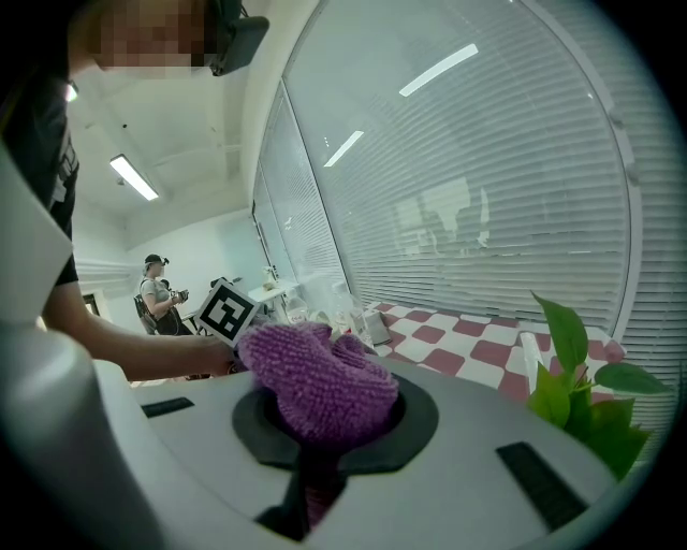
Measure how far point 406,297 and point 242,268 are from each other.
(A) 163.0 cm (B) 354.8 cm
(B) 354.8 cm
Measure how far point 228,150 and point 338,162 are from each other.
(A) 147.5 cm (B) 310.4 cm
(B) 310.4 cm
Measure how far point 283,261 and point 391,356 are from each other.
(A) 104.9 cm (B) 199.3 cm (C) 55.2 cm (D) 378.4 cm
(B) 199.3 cm
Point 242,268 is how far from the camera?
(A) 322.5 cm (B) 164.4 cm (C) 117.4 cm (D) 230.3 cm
(A) 322.5 cm
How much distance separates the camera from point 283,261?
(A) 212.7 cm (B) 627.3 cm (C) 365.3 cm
(A) 212.7 cm
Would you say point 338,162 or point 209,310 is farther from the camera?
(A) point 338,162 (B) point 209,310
(A) point 338,162
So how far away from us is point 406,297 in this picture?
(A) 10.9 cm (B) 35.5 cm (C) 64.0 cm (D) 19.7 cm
(C) 64.0 cm
